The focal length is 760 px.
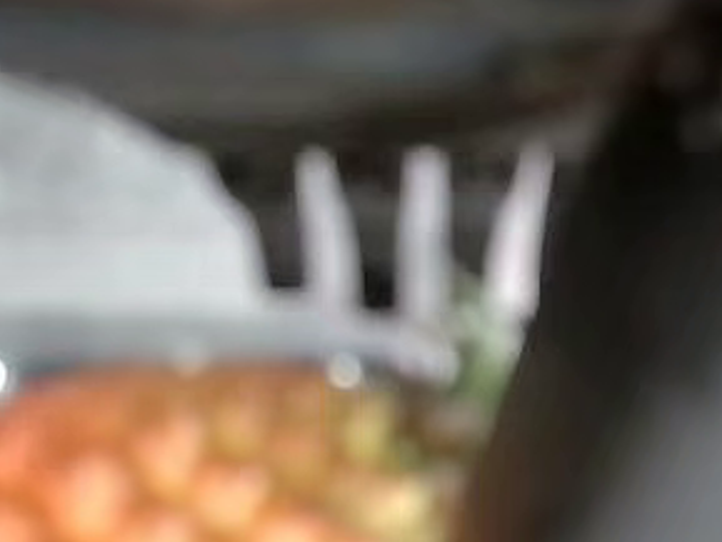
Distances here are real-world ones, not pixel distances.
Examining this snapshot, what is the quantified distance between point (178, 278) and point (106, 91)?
60.0cm

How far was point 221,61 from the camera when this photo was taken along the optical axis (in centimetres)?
6.5

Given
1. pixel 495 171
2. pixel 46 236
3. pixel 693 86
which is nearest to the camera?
pixel 693 86

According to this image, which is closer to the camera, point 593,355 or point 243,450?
point 593,355

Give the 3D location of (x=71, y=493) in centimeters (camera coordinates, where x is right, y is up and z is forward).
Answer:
(-5.1, -3.9, 13.5)

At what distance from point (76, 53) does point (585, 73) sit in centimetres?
4.1

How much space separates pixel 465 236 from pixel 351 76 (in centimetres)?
7.6

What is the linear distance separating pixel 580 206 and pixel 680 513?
0.03 m

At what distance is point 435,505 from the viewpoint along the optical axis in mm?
136

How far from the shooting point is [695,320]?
0.170ft

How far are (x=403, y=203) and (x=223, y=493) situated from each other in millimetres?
61

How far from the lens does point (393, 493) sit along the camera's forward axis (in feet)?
0.45

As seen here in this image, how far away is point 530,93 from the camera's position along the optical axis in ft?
0.22

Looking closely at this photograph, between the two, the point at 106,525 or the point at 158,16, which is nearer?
the point at 158,16

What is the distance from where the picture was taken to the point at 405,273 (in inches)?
5.58

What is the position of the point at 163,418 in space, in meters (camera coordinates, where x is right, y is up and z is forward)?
(-0.036, -0.027, 0.140)

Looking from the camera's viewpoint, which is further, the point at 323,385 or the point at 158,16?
the point at 323,385

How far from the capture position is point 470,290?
0.15 m

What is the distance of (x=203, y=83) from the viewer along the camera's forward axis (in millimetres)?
69

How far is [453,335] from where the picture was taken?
0.14 m

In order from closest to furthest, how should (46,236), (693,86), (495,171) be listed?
(693,86), (495,171), (46,236)

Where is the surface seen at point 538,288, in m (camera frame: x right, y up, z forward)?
(0.017, -0.002, 0.072)
